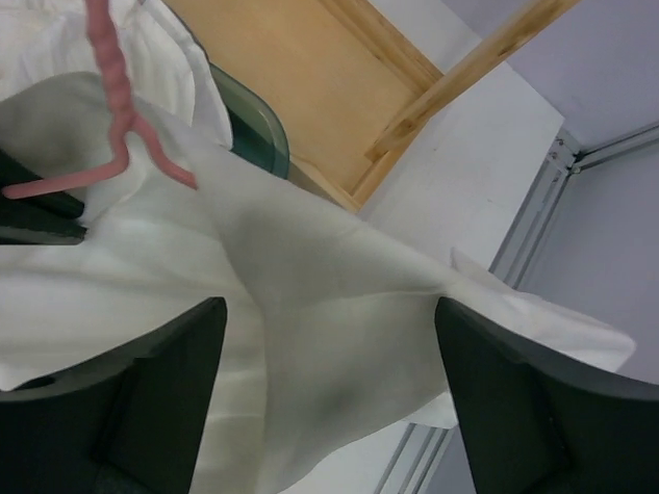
closer one (the spot at (533, 88), the spot at (254, 60))	the spot at (254, 60)
lens-to-spot at (211, 316) distance	130mm
viewer distance to the spot at (172, 255)	170mm
the spot at (501, 162) observed depth	611mm
the spot at (539, 67) camera distance	617mm
